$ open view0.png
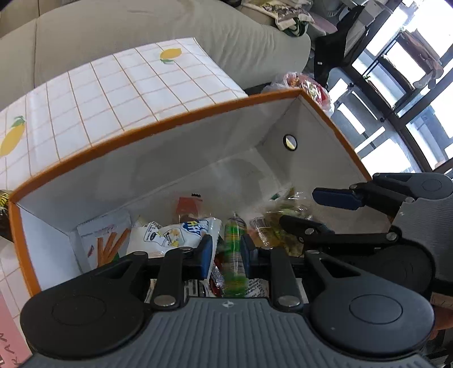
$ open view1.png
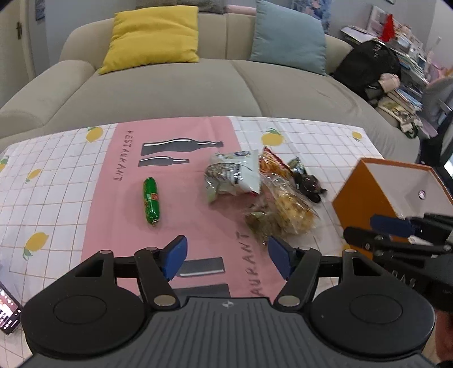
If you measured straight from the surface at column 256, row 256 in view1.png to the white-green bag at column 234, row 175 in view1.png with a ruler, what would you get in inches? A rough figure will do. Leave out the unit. 5
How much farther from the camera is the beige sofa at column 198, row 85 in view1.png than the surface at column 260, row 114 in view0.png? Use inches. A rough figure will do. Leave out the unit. 18
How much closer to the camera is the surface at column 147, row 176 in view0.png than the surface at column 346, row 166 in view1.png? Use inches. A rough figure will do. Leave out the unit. 11
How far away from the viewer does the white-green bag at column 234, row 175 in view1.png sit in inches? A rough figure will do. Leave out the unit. 12
